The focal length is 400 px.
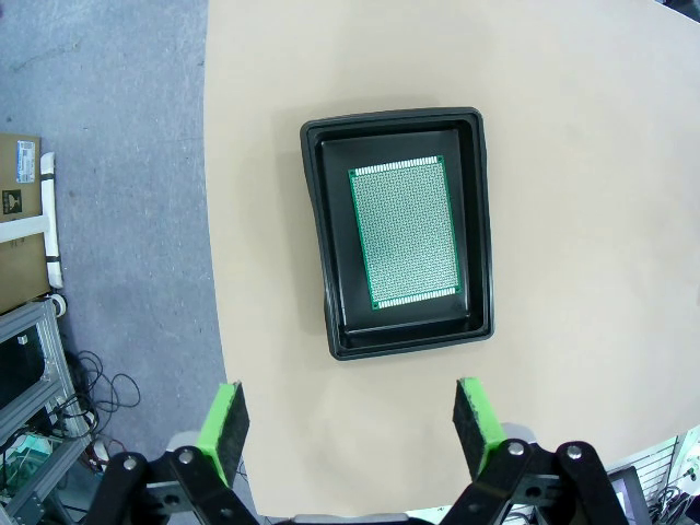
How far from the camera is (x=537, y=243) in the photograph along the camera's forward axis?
0.336 m

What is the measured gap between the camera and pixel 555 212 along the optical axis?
1.083 feet

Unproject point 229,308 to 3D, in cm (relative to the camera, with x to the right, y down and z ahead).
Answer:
(-10.7, 3.6, 33.5)

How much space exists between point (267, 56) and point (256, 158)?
3.47 inches

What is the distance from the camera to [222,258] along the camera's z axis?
32.6 centimetres

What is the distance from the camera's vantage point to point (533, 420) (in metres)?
0.377

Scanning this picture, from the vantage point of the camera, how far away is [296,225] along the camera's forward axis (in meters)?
0.323

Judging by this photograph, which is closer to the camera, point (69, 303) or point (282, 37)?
point (282, 37)

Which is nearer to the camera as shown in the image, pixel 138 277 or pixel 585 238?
pixel 585 238

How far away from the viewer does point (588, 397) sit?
0.377 metres

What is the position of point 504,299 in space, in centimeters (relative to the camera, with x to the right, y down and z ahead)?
(14.3, 2.9, 34.5)

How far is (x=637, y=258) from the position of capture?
345mm

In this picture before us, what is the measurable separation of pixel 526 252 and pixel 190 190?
107.1cm

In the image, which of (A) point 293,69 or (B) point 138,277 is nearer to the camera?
(A) point 293,69

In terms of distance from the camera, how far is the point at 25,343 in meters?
1.011

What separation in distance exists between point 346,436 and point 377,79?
33.2 centimetres

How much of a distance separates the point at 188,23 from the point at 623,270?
132.9 cm

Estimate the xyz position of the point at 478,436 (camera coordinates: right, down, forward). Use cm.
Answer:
(3.8, 5.1, 10.7)

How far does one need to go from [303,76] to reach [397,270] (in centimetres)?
18.2

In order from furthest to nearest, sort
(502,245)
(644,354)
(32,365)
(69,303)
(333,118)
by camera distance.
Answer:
(69,303)
(32,365)
(644,354)
(502,245)
(333,118)

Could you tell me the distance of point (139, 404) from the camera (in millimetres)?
1312

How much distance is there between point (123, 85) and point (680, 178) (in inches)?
56.77

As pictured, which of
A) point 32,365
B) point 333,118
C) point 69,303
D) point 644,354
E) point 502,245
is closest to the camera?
point 333,118
